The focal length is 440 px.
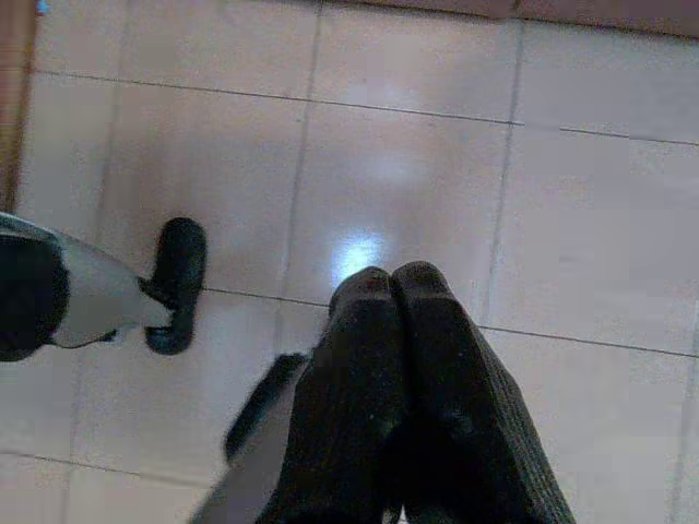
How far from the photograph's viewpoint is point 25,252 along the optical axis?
0.310 meters

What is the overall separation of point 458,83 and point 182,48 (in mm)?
406

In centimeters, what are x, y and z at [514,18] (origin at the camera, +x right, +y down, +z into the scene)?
(24.3, -34.5, 62.5)

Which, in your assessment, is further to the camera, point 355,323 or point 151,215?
point 151,215

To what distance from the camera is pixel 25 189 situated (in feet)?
2.117

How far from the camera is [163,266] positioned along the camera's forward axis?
641 mm

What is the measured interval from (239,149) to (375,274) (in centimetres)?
59.7

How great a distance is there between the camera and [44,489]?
66.1 cm

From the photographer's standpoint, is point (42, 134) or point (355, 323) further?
point (42, 134)

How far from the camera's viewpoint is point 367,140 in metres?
0.637

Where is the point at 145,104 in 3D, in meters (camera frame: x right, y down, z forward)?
(-0.295, -0.225, 0.642)

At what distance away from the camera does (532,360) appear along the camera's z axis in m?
0.633

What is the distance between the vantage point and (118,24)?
0.643 metres

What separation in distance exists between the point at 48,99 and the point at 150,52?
6.50 inches

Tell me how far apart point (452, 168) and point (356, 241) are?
17.6cm

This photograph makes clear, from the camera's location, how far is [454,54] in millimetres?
635

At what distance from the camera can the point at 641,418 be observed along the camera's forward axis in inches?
24.91

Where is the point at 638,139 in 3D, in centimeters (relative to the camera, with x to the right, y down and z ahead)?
(42.8, -17.3, 63.5)

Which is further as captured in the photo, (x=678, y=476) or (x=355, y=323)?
(x=678, y=476)

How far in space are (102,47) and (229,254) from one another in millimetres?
360

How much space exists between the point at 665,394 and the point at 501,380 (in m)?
0.741
